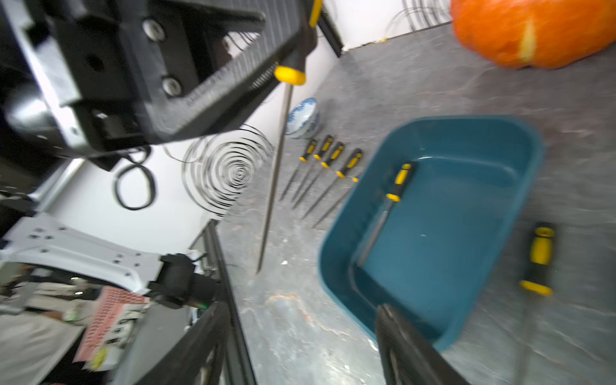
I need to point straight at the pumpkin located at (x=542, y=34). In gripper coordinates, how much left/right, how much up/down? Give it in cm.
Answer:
To center the pumpkin located at (x=542, y=34) on the tool axis, the gripper moves 24.8 cm right and 12.5 cm up.
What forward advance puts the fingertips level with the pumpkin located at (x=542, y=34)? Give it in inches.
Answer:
The forward distance from the fingertips along the approach axis to the pumpkin located at (x=542, y=34) is 8.2 in.
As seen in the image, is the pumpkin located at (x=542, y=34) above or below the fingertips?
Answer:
The pumpkin located at (x=542, y=34) appears above the fingertips in the image.
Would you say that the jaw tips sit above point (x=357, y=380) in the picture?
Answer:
Yes.
